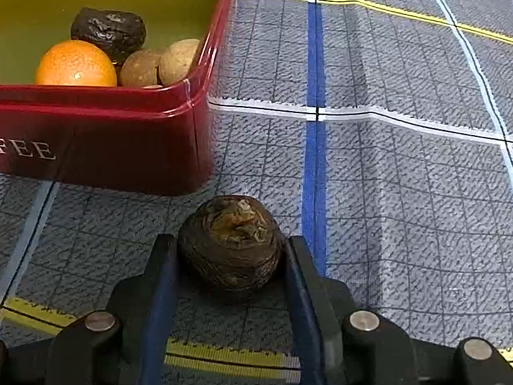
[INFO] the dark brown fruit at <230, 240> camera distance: 4.4 inches
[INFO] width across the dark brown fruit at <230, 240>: 1.1 inches
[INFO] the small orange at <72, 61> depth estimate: 5.7 inches
